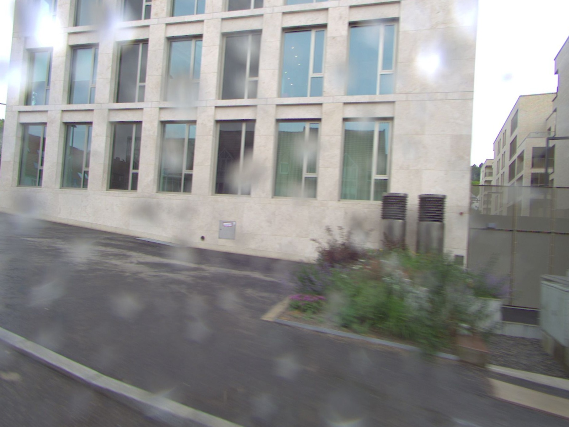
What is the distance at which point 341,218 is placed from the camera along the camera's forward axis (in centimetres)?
1370

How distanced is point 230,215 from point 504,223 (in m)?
10.2

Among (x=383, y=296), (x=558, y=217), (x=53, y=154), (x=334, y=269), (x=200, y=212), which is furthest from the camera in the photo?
(x=53, y=154)

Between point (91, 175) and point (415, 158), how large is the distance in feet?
47.4

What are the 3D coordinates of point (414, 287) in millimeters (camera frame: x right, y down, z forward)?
(1752, 970, 4785)

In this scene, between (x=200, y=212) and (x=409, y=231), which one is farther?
(x=200, y=212)

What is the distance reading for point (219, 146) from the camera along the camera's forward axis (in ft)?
50.5

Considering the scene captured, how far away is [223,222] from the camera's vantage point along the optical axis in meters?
14.8

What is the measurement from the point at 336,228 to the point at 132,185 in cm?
970

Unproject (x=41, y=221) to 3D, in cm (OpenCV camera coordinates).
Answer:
(-1176, 35, 1661)

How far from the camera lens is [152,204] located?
51.3ft

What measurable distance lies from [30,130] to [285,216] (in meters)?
14.6

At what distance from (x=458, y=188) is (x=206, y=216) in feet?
32.5

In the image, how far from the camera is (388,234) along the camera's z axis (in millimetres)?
12105

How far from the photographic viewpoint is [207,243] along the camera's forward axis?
587 inches

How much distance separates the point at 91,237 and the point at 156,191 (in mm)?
3522

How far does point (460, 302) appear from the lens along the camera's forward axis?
4.36m

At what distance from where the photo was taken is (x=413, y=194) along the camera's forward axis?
1318 centimetres

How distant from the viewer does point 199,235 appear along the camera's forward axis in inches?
592

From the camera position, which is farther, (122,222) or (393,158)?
(122,222)

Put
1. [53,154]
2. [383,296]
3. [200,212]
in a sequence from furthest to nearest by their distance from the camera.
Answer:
[53,154] → [200,212] → [383,296]

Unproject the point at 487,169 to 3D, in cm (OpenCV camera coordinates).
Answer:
(4487, -925, 7973)

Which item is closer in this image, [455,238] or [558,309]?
[558,309]
